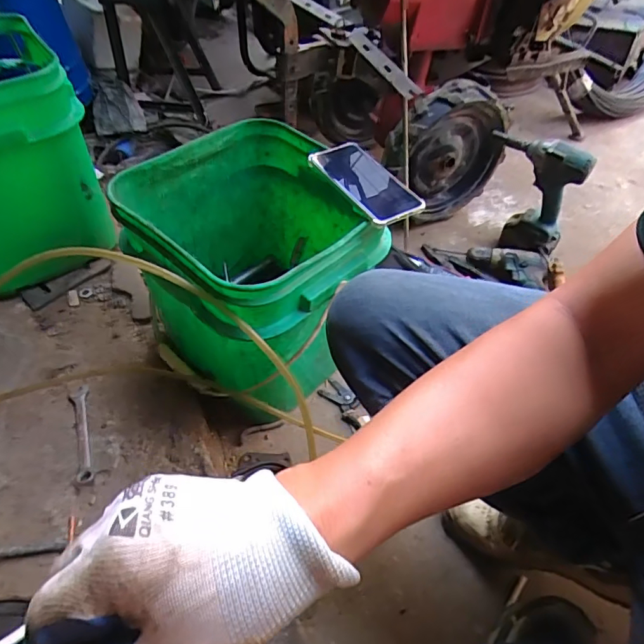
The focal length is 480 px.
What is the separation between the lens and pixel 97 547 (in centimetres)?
18.0

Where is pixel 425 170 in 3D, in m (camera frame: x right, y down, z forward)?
(0.223, -0.327, 1.025)

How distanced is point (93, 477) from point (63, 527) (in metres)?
0.068

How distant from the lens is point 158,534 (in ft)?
0.600

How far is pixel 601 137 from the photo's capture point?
137.8 centimetres

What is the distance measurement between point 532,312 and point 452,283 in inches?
6.31

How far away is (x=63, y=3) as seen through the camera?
1312 mm

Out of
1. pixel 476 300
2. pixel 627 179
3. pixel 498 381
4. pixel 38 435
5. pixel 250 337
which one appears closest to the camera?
pixel 498 381

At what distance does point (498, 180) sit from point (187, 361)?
0.888m

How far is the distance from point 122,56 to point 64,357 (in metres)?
1.041

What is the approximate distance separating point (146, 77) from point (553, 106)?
1266mm

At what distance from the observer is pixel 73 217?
0.834 meters

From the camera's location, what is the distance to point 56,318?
0.850 metres

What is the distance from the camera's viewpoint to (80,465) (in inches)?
26.10

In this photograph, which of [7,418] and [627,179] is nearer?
[7,418]

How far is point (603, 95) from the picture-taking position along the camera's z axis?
4.672 ft

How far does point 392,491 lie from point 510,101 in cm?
154.8

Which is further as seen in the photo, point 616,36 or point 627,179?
point 616,36

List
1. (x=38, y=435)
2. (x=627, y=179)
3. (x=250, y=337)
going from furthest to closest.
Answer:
1. (x=627, y=179)
2. (x=38, y=435)
3. (x=250, y=337)

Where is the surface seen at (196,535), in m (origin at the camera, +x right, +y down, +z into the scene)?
(-0.049, 0.084, 0.188)

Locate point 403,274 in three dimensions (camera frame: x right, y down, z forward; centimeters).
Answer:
(8.2, -4.8, 47.8)

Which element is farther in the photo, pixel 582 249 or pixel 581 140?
pixel 581 140

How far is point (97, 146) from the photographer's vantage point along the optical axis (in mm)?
1261
